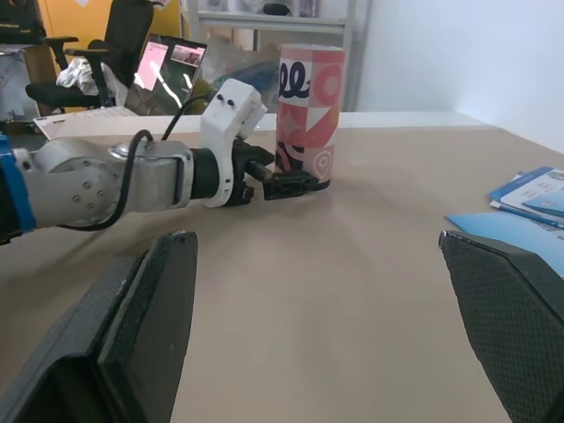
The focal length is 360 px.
**Quick one: the spot at (232,321) or the tube at (310,108), which is farther out from the camera?**
the tube at (310,108)

**How long would a straight line from the spot at (554,391) to the tube at (310,108) be?**
33.8 cm

**Now find how far the spot at (232,321) is from the spot at (331,69).**
25.9 cm

**Camera-wise, the spot at (331,69) or the spot at (54,312), which is closer?**
the spot at (54,312)

**Give an estimate of the distance between the spot at (294,294) and the spot at (54,312).**
15.9 cm

**Camera distance of the spot at (554,391)?**
6.1 cm

